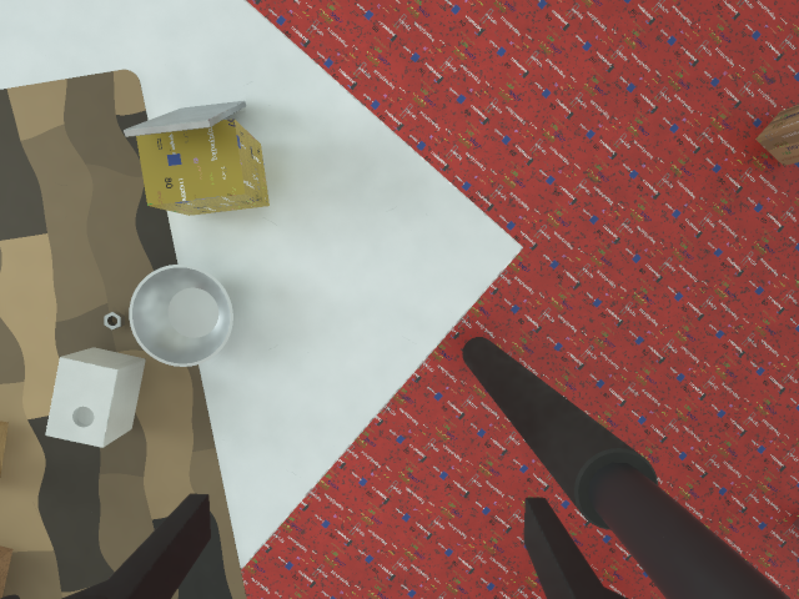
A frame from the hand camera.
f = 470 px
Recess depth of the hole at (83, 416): 0.006 m
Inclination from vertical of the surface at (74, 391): 90 deg
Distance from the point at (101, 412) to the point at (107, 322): 0.092 m
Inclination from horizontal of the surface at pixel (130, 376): 90 deg
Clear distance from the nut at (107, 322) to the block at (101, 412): 0.024 m
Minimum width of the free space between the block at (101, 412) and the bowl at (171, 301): 0.021 m
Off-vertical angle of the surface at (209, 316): 90 deg
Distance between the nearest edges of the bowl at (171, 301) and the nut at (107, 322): 0.029 m
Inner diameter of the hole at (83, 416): 0.020 m
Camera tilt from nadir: 5 deg
